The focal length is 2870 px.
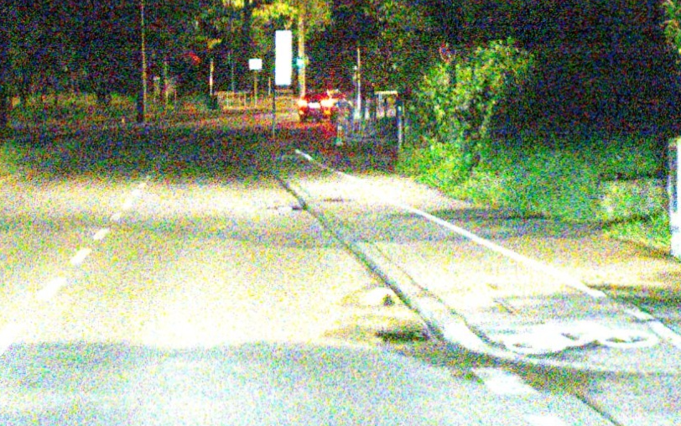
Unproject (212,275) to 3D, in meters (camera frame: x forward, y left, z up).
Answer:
(26.41, 1.18, -0.57)

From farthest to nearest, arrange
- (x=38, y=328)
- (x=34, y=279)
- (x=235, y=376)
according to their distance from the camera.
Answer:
(x=34, y=279)
(x=38, y=328)
(x=235, y=376)

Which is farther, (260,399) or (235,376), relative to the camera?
(235,376)

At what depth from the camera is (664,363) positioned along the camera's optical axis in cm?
1743

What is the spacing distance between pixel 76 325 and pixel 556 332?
3.38 meters

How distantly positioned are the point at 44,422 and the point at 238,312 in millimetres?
7732

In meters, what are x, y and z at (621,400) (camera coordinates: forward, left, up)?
(15.56, -1.52, -1.01)

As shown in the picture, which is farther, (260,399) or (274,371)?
(274,371)

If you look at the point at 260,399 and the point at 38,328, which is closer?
the point at 260,399

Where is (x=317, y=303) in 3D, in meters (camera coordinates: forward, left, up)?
(23.10, 0.19, -0.72)

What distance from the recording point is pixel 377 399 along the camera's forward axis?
50.7 feet

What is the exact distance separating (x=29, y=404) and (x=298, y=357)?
10.6 feet

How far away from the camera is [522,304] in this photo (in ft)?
69.5

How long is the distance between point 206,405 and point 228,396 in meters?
0.59

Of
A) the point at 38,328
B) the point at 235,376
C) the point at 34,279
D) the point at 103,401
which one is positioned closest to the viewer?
the point at 103,401

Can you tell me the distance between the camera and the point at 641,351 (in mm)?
17997

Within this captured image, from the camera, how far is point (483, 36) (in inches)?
2106

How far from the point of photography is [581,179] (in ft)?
134

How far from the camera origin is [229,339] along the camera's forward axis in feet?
63.5

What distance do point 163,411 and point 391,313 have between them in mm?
7418

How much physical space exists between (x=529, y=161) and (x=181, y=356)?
24.2 metres

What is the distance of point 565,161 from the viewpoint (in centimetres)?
4088

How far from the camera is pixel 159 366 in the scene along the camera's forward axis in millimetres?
17192
